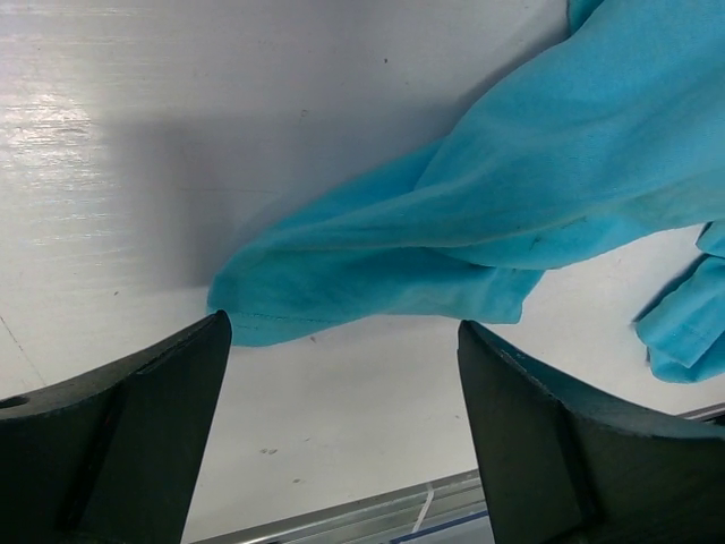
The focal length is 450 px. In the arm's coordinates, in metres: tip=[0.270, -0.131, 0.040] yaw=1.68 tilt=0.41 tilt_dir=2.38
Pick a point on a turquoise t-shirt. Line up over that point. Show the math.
Turquoise t-shirt: at (544, 193)
Going straight down, the gripper lands at: (325, 285)
Error right in the picture ≈ 0.056 m
Error up in the picture ≈ 0.048 m
Picture right, in the arm's axes = (cos(yaw), sin(yaw)) = (cos(1.68), sin(1.68)) = (-0.109, 0.994)
Picture up, in the arm's axes = (-sin(yaw), cos(yaw)) = (-0.994, -0.109)
Move = error right * picture right + error up * picture up = 0.056 * (-0.109, 0.994) + 0.048 * (-0.994, -0.109) = (-0.054, 0.050) m
Target = tip + move = (0.270, -0.131) + (-0.054, 0.050) = (0.216, -0.081) m
Length of the move = sqrt((-0.054)^2 + 0.050^2) = 0.074 m
Lined up to begin with (within 0.02 m)? 0.074 >= 0.02, so no
